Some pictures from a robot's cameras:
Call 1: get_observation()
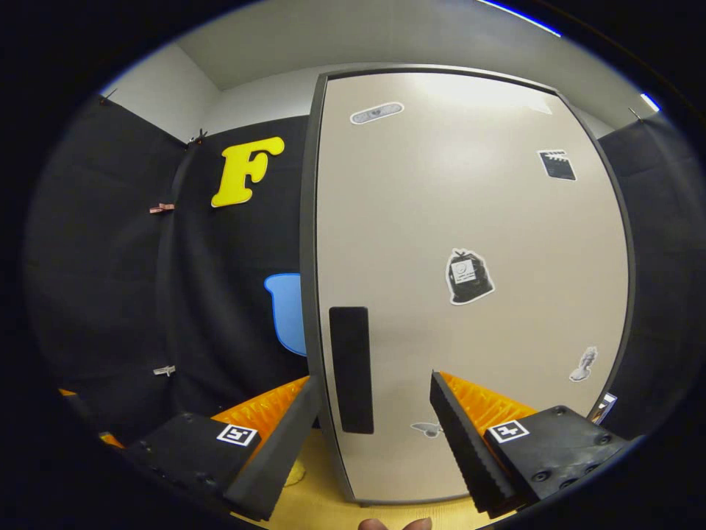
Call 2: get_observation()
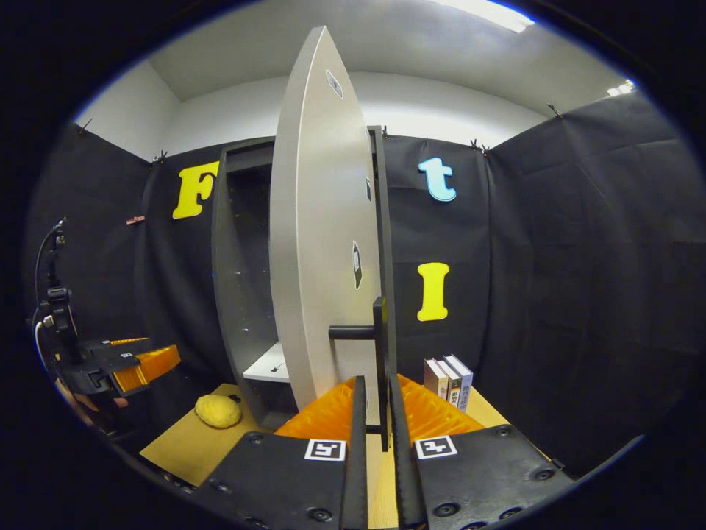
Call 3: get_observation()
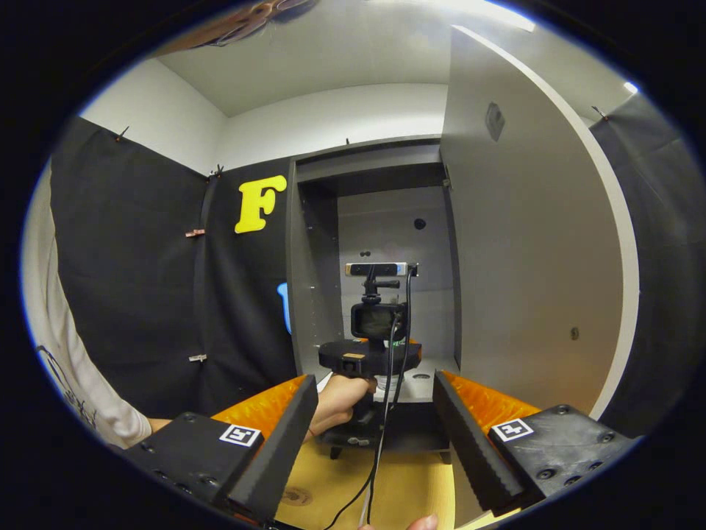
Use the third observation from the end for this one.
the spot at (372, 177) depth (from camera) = 22.8 cm
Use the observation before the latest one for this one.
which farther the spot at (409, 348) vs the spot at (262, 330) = The spot at (409, 348)
